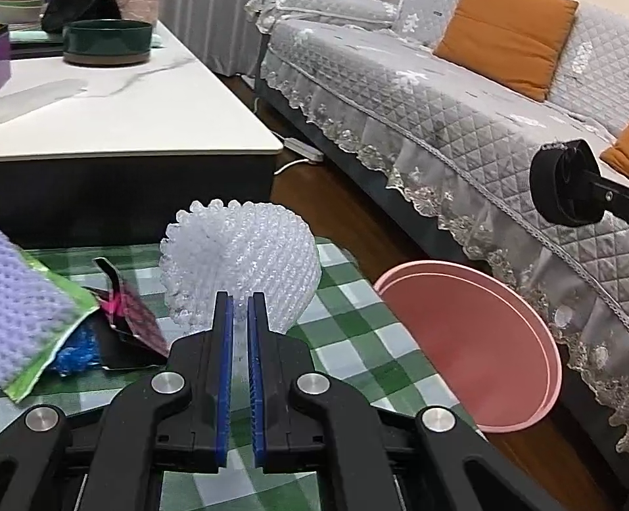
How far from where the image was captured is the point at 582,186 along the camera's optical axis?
8.63 inches

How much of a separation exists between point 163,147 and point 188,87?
0.653 feet

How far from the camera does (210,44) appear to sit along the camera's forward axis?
194.3 cm

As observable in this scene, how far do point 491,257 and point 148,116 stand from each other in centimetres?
68.6

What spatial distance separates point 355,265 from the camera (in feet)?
1.350

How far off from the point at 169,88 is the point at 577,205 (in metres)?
0.446

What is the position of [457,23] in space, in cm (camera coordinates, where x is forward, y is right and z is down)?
(132.2, 59.6, -86.2)

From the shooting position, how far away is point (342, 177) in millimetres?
1311

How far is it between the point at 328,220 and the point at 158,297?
797mm

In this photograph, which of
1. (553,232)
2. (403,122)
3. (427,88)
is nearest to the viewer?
(553,232)

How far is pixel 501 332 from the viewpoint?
50.7 centimetres

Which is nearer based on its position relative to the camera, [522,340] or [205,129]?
[205,129]

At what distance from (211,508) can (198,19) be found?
2211mm

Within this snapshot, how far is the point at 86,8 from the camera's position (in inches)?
19.65

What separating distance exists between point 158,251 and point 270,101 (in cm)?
143.7

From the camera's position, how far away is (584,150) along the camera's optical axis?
0.705 ft

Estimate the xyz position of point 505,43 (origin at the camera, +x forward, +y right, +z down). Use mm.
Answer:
(1169, 710, -702)

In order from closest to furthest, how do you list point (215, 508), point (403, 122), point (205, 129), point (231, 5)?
point (215, 508)
point (205, 129)
point (403, 122)
point (231, 5)

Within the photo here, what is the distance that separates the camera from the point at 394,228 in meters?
1.119

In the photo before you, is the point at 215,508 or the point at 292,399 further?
the point at 215,508

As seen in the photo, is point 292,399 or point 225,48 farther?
point 225,48

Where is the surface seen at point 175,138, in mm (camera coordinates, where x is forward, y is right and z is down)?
(320, -117, -99)

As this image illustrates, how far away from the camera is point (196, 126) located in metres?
0.355
